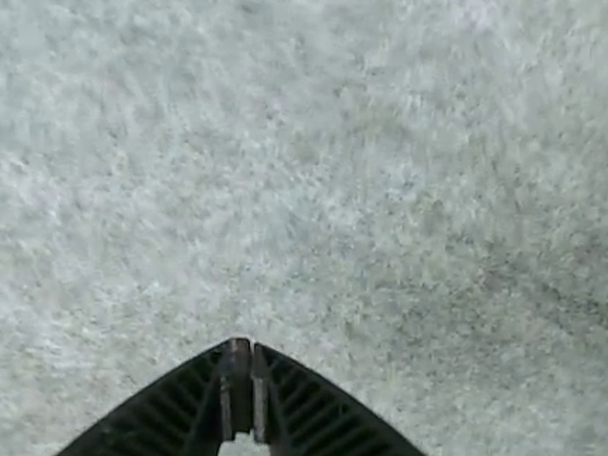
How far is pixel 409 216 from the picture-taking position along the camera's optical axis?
0.558ft

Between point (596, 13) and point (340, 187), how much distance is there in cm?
7.5

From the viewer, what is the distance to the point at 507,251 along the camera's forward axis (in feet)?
0.560

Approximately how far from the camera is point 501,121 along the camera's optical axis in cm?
16.6

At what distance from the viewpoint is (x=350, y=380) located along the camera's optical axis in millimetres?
177

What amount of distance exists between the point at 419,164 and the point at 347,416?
83 millimetres

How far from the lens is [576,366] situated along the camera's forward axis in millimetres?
174

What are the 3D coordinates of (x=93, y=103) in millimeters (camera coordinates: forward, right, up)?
(168, -56, 33)

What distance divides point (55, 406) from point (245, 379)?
90 millimetres

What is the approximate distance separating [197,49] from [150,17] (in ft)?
0.047

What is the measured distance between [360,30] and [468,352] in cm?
9.0

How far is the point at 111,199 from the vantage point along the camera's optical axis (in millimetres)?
172

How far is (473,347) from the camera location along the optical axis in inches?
6.86

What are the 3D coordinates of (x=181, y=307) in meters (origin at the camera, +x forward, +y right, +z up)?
(0.175, -0.034, -0.022)

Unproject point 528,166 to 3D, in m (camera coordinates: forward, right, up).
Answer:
(0.167, 0.057, 0.016)

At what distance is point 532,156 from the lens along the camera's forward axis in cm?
16.7

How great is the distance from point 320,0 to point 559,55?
61 mm

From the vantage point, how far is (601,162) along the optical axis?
0.546ft
